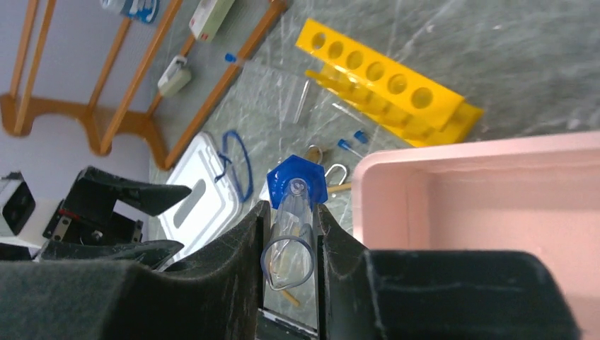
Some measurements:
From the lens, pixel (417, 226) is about 37.8 cm away.
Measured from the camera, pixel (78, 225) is 34.0 cm away.
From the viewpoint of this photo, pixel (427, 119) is 30.8 cm away.
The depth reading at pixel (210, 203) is 66.2 cm.
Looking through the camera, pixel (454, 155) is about 24.2 cm away.
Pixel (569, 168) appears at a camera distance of 30.8 cm.
